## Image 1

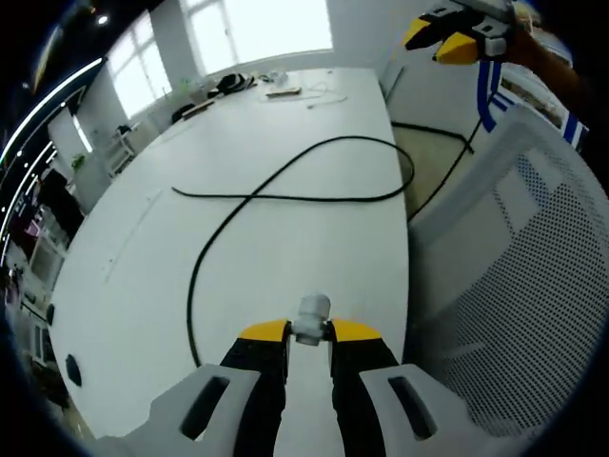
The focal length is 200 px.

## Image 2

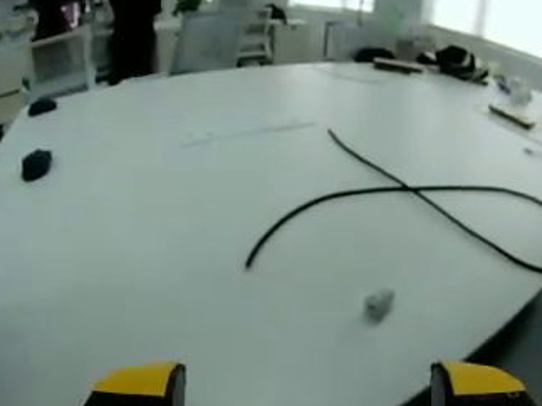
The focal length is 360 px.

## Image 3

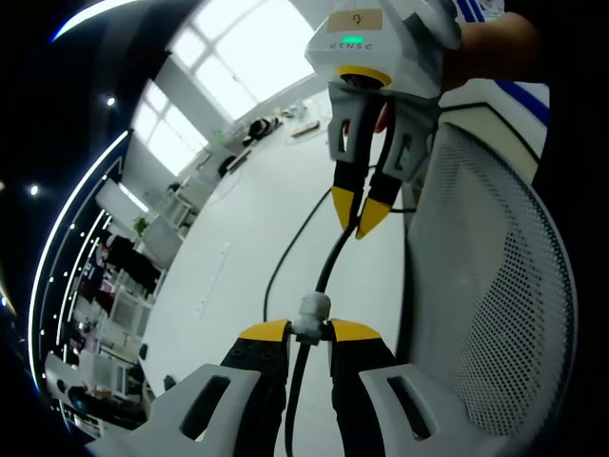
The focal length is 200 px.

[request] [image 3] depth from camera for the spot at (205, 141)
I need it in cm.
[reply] 265.5
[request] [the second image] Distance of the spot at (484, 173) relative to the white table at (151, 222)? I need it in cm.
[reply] 58.9
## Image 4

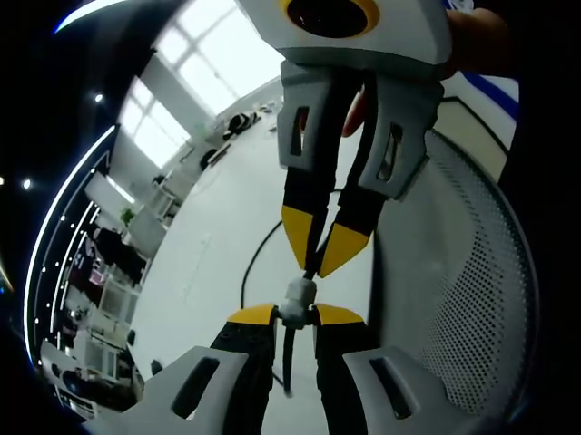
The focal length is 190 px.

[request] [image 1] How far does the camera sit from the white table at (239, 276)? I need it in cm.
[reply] 25.0
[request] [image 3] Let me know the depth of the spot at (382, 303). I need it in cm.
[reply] 30.0
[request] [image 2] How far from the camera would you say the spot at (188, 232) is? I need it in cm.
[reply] 43.5
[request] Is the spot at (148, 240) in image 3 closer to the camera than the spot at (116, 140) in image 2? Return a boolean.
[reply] false
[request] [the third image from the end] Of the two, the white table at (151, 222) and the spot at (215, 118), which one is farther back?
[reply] spot at (215, 118)
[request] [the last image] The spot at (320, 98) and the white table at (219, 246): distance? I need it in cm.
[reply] 59.8
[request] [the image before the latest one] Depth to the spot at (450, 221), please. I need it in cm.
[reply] 18.8
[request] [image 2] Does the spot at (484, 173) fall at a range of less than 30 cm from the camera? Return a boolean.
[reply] false
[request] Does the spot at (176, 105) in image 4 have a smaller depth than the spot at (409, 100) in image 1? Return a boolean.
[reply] false
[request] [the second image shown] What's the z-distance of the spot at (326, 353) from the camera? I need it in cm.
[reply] 29.1
